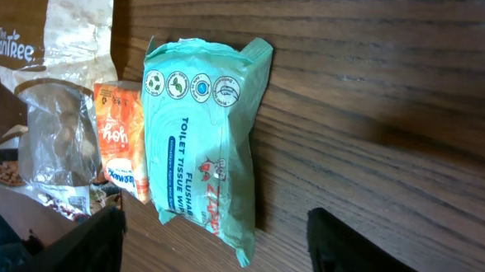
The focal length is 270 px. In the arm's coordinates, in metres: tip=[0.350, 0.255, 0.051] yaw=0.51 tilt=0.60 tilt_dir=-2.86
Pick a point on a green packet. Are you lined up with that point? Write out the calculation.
Green packet: pixel (204, 78)
Where the gripper would land, going straight down: (283, 161)
Offset right in the picture ~ -0.033 m
Offset up in the picture ~ 0.043 m
Picture right, in the arm's axes = (cos(yaw), sin(yaw)) = (cos(0.51), sin(0.51)) = (0.873, 0.488)
Picture up, in the arm's axes = (-sin(yaw), cos(yaw)) = (-0.488, 0.873)
Move = offset right * picture right + offset up * picture up = -0.033 * (0.873, 0.488) + 0.043 * (-0.488, 0.873) = (-0.050, 0.021) m
New position = tip + move = (0.350, 0.255) + (-0.050, 0.021) = (0.300, 0.276) m
Distance to move = sqrt((-0.050)**2 + 0.021**2) = 0.054 m
Lined up (within 0.02 m)? 0.054 >= 0.02, so no
